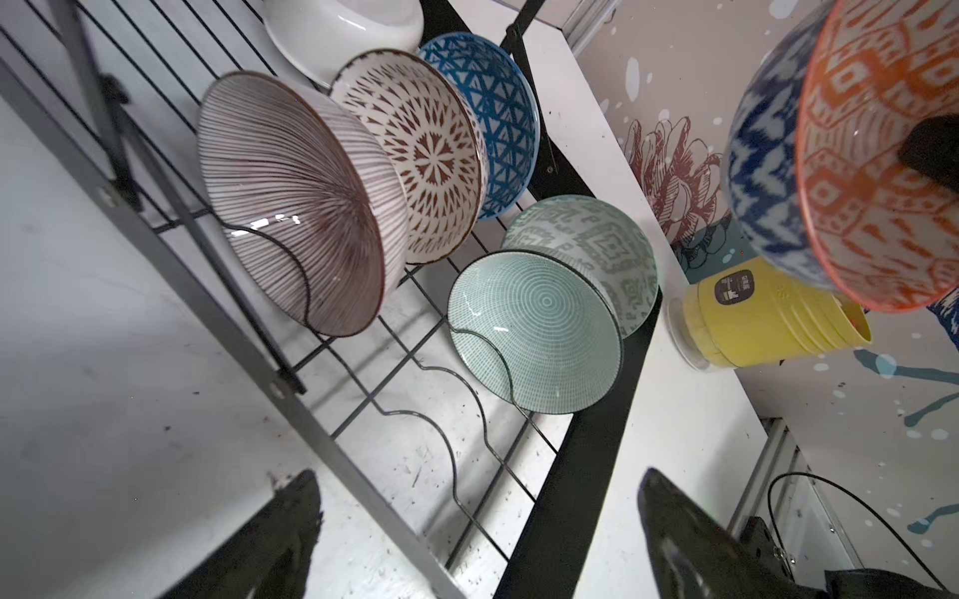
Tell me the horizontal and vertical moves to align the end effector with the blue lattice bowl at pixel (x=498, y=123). 1.7 centimeters right / 8.0 centimeters up
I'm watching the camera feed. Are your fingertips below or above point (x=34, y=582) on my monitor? above
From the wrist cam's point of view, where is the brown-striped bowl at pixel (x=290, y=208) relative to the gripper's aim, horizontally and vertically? 10.4 centimeters left / 4.2 centimeters up
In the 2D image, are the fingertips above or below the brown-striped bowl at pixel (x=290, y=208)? below
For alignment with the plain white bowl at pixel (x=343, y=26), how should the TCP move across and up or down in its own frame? 8.1 centimeters left / 13.2 centimeters up
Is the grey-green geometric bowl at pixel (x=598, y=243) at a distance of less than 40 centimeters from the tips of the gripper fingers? yes
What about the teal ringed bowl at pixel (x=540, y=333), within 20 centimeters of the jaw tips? yes
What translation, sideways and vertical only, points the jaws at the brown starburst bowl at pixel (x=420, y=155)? 3.8 centimeters left / 6.1 centimeters up
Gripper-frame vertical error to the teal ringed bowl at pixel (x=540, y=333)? 3.8 centimeters down
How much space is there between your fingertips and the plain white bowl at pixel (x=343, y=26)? 25.0 centimeters
